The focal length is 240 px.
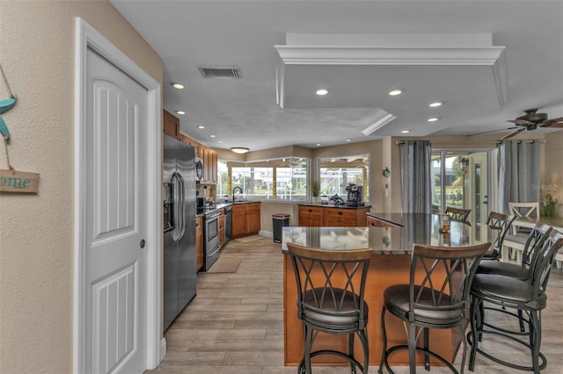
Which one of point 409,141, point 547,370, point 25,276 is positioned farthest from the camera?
point 409,141

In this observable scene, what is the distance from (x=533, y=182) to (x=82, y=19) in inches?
270

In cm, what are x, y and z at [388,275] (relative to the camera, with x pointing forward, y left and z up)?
(196, -86, -71)

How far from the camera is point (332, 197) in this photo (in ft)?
19.3

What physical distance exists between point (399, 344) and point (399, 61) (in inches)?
86.4

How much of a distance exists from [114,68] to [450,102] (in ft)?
9.83

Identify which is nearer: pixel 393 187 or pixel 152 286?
pixel 152 286

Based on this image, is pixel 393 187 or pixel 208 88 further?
pixel 393 187

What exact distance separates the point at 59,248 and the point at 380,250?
183 centimetres

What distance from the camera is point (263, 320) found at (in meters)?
2.53

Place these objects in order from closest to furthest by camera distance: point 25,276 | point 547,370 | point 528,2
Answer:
1. point 25,276
2. point 528,2
3. point 547,370

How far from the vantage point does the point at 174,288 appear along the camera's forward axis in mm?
2486

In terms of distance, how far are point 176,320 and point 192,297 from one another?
431 millimetres

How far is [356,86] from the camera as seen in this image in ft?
7.03

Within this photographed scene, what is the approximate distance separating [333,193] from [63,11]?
5956 mm

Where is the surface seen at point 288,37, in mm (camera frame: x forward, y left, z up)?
(1711, -52, 1049)

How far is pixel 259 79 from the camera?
2.40 meters

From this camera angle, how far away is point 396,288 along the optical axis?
175 cm

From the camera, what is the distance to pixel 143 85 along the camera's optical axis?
180 centimetres

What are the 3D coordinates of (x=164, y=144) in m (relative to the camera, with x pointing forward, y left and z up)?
(2.24, 1.07, 0.39)

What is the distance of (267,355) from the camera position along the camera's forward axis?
6.62ft

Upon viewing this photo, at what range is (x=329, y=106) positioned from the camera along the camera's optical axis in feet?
8.75

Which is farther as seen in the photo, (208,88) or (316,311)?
(208,88)
